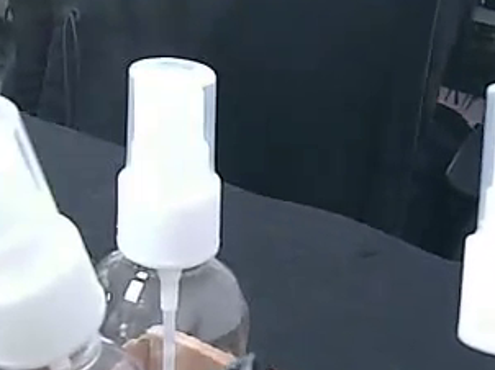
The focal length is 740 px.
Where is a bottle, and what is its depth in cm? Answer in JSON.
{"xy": [164, 277], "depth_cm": 16.5}
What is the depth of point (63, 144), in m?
0.397
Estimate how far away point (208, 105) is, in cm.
15.7
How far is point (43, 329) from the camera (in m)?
0.123
